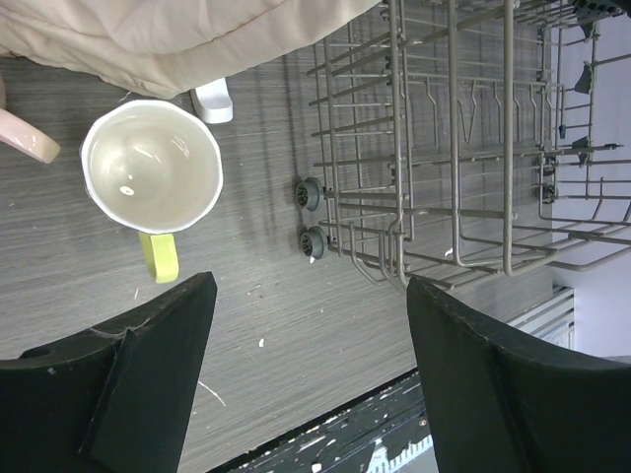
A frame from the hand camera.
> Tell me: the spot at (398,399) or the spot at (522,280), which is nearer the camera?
spot at (398,399)
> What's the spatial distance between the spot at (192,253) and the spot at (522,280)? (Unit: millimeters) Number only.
566
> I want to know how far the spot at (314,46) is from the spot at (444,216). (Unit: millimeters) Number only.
286
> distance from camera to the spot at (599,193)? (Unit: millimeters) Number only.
682
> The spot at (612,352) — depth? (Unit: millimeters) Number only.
736
